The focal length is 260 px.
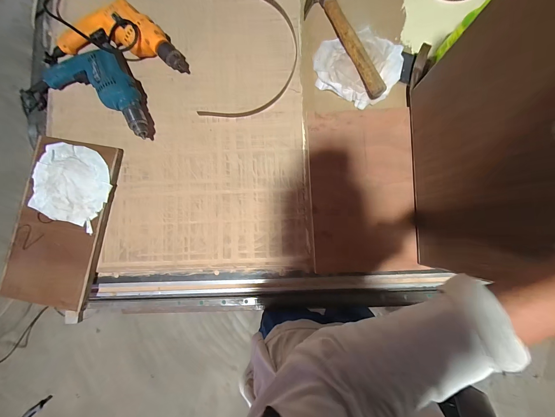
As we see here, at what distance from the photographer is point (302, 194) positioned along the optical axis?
0.60m

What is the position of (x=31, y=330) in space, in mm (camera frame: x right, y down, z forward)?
(-1140, 565, 1185)

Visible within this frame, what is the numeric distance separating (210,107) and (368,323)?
56.9 centimetres

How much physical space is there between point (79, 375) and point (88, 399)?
15.9 centimetres

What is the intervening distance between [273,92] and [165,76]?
0.26m

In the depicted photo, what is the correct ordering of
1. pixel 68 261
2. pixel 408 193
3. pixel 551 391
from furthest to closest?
1. pixel 551 391
2. pixel 68 261
3. pixel 408 193

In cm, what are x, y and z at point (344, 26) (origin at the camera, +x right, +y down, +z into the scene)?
(15.5, -41.7, 58.9)

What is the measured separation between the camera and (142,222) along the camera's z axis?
58.7 cm

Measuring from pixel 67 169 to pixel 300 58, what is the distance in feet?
1.96

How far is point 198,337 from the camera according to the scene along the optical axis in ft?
4.01

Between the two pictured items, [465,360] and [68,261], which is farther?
[68,261]

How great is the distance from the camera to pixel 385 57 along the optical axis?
58.7 centimetres

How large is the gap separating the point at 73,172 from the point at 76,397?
133.9 cm

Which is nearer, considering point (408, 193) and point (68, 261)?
point (408, 193)

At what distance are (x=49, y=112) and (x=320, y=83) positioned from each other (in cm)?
65.0

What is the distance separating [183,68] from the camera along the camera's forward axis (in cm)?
59.8

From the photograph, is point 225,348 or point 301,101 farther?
point 225,348

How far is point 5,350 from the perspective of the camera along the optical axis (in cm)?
124.9

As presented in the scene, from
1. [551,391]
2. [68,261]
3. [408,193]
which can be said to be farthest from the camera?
[551,391]

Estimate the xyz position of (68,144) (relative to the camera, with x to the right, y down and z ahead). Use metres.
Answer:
(-0.476, -0.145, 0.584)

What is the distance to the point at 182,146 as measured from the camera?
1.991 feet

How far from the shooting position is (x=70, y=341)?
1167 millimetres

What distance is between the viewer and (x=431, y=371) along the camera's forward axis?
0.20 metres
